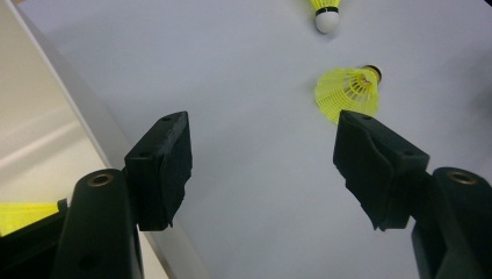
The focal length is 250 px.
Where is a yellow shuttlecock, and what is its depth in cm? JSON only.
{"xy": [347, 85], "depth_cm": 28.3}
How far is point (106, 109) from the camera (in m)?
0.248
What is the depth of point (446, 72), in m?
0.318
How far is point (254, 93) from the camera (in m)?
0.276
